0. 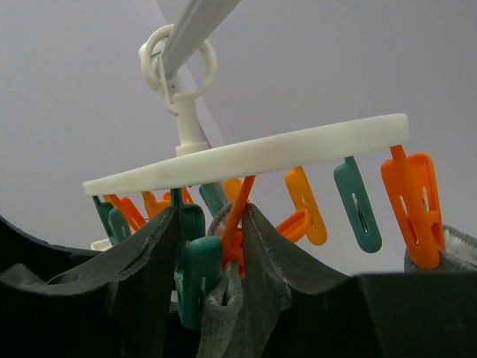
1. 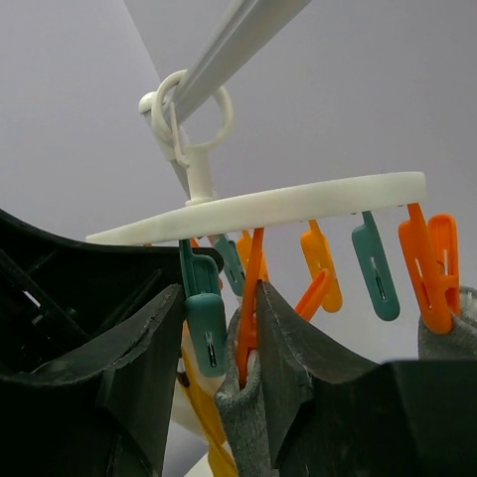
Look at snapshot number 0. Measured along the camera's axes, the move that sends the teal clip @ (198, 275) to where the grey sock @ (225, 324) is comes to 1.1 cm right, 1.6 cm down and 0.9 cm back.
